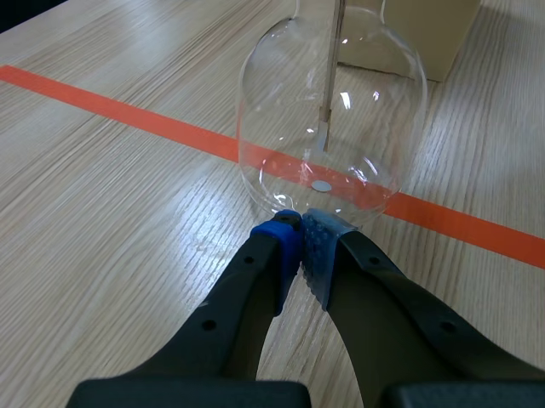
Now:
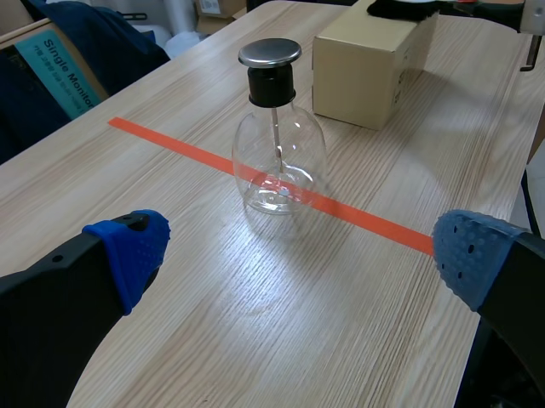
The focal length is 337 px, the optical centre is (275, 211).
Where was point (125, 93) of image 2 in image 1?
[22, 29]
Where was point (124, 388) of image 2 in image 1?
out of view
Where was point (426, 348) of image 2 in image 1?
out of view
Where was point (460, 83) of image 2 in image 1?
[530, 18]
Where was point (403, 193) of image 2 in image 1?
[521, 180]
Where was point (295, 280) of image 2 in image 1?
hidden
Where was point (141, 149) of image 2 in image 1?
[52, 116]
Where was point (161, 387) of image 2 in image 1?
out of view
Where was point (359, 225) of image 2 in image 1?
[473, 243]
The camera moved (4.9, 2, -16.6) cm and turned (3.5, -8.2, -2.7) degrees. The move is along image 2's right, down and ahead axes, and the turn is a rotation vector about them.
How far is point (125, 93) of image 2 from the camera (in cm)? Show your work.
Same point in image 1: (22, 29)
Lens distortion: small
With the camera's turn undone = (22, 29) rotated by (-3.5, 8.2, 2.7) degrees = (104, 60)
Disparity in y = 60 - 93 = -33 px
Pixels from centre = 60 - 211 = -151 px
Depth = (focal length * move down - pixels from centre * move ahead) / disparity = (337 * 2 - (-151) * (-16.6)) / (-33) = (674 - 2506.6) / (-33) = -1832.6 / (-33) = 55.5 cm
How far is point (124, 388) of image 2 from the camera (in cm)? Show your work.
Same point in image 1: out of view, so can't triangulate
Depth by eye: about 25.2 cm
